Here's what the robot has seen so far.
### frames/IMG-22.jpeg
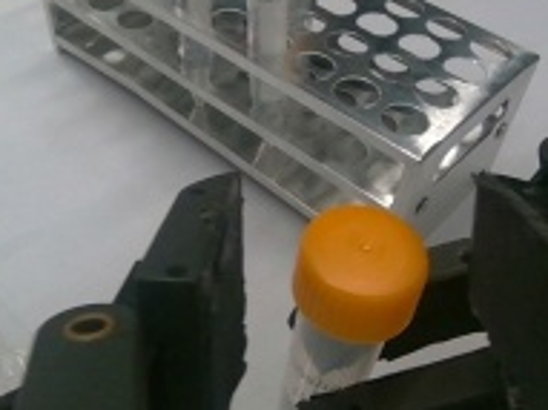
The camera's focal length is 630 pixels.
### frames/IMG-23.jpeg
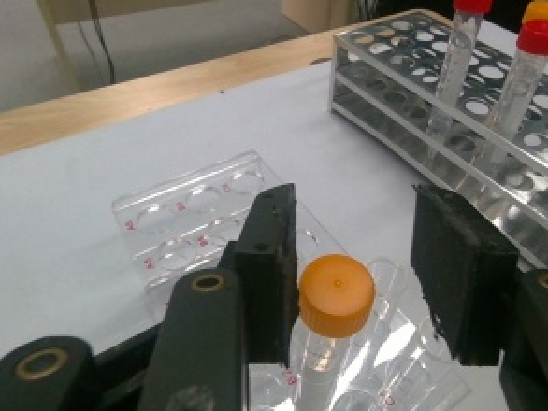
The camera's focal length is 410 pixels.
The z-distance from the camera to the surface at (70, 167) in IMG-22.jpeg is 31.1 cm.
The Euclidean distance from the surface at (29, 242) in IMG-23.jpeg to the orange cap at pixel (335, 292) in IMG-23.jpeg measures 24.3 cm.
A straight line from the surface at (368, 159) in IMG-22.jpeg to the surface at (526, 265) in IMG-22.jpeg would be 17.7 cm long.
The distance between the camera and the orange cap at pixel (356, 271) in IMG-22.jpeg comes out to 9.6 cm.
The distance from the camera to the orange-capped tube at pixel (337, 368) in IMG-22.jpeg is 10.9 cm.
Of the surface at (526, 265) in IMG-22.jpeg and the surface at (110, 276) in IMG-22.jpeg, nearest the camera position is the surface at (526, 265) in IMG-22.jpeg.
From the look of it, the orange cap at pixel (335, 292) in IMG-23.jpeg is 10.5 cm from the camera.
